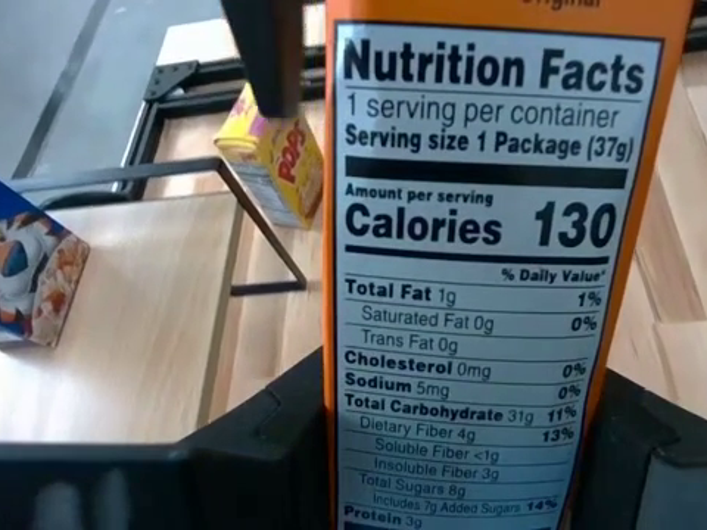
is the point at column 230, row 206 behind the nutrition panel near column 473, row 295 depth-wise
Yes.
Does the camera see the point at column 165, row 80 at a greater distance than the point at column 394, row 343?
Yes.
Which is nearer in depth, the point at column 349, row 404 or the point at column 215, row 490?
The point at column 215, row 490.
Tell me the distance from the camera to the point at column 461, row 255. In mm, please.
60 mm.
How far does the point at column 348, row 140 lie from the point of view of this shot? In mm, please.
58 mm.
If you measured straight from the point at column 394, row 343 to the nutrition panel near column 473, row 295 with a ruler, what would you get? In mm, please.
13 mm.
